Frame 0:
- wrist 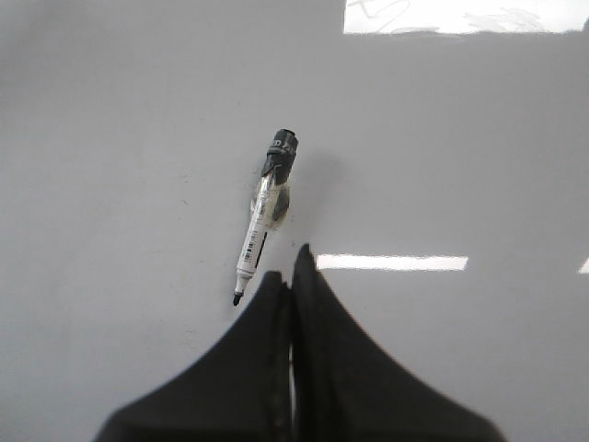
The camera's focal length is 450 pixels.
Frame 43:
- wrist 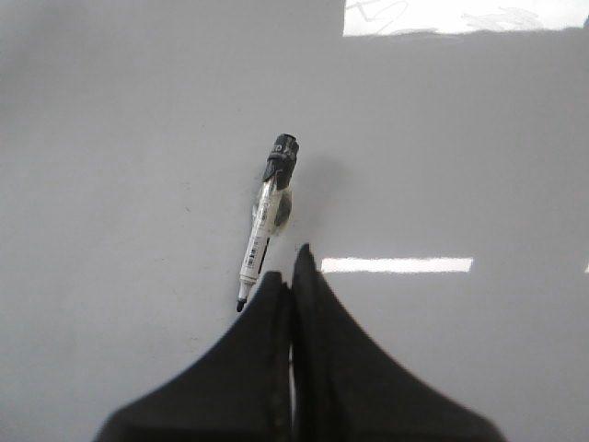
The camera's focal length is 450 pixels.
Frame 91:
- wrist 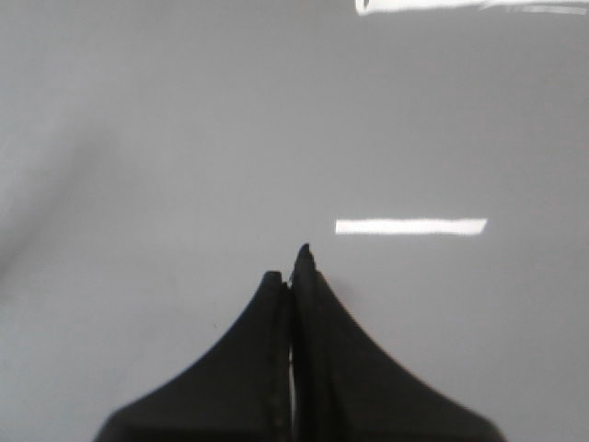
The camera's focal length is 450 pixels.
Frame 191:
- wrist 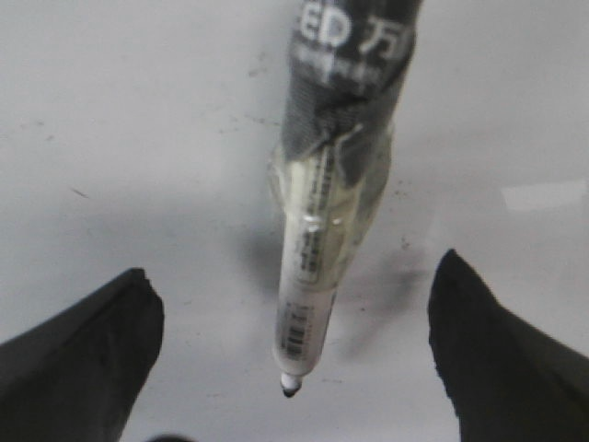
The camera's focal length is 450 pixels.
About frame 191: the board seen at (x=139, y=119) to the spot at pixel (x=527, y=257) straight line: 0.11 meters
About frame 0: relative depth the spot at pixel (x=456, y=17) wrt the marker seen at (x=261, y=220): 0.06 meters
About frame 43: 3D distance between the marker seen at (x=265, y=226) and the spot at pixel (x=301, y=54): 0.16 meters
